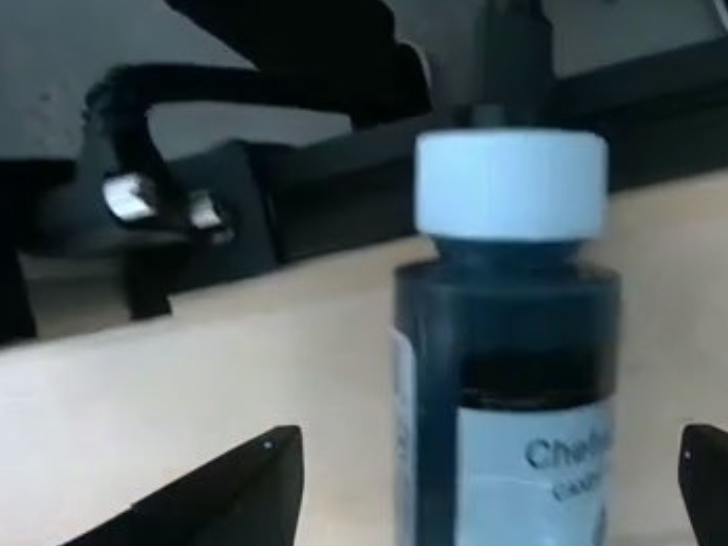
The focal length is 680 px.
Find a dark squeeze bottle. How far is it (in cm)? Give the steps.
Position in the image: (503, 305)
Endpoints: (399, 414), (610, 414)
Size in pixels = 610 - 399 = 211 px
Actual size ≈ 2.8 cm
Distance from the camera = focal length * actual size / size in pixels = 680 * 2.8 / 211 = 9.0 cm
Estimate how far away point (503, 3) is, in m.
0.09
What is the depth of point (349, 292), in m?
0.12
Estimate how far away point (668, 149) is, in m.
0.10
